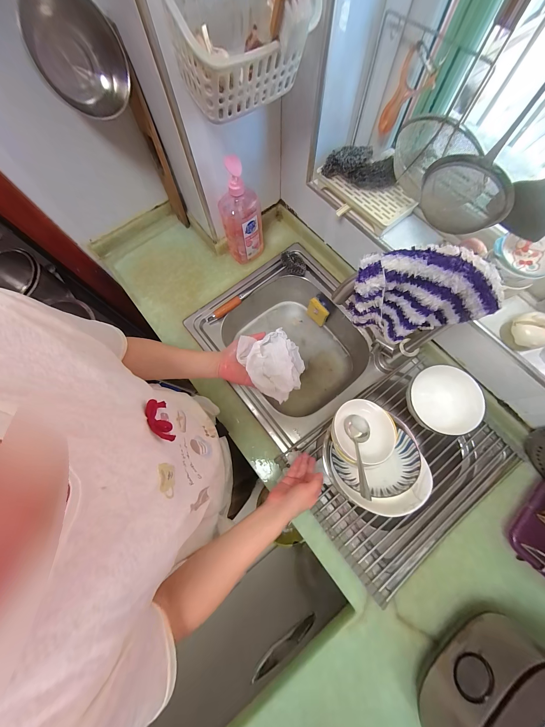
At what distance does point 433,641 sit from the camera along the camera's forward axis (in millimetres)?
475

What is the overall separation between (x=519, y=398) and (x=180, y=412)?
69.4 cm

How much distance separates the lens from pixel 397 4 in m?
0.405

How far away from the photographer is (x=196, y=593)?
343 mm

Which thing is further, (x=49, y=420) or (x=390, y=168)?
(x=390, y=168)

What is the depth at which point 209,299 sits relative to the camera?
0.708 metres

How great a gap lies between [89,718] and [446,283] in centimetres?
49.9

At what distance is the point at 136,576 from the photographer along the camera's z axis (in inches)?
8.41

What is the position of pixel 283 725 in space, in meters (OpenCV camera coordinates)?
(0.021, 0.670, 0.449)

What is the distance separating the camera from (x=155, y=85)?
1.739 feet

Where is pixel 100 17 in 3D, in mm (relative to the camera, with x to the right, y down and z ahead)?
(-294, -592, 415)

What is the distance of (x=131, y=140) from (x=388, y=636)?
1248mm

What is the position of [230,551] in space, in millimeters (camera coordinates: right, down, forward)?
(-66, 295, 380)

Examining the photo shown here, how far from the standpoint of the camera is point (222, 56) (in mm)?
323

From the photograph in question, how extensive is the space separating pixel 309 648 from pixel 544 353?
752 millimetres

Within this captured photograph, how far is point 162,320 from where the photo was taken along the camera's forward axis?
2.277ft

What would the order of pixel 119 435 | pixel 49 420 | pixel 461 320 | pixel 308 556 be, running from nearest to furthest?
1. pixel 49 420
2. pixel 119 435
3. pixel 461 320
4. pixel 308 556

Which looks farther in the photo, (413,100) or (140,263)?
(140,263)

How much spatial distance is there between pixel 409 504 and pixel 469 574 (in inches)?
10.12

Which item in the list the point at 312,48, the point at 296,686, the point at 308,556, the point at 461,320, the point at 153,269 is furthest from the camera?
the point at 308,556

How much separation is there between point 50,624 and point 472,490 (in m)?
0.726

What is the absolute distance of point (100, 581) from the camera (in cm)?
18.8

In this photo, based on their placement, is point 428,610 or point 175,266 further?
point 175,266
